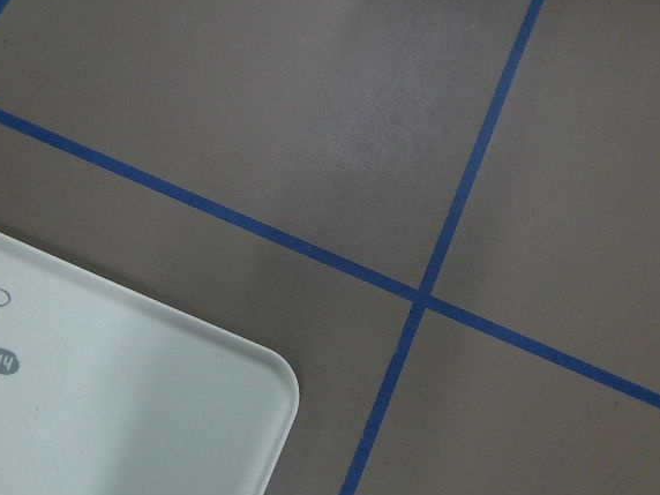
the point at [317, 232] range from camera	41cm.
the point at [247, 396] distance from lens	38cm.
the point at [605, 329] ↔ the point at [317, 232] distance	23cm.
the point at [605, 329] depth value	41cm.
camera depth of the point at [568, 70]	45cm.
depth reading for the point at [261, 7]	44cm.
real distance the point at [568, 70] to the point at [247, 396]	37cm.
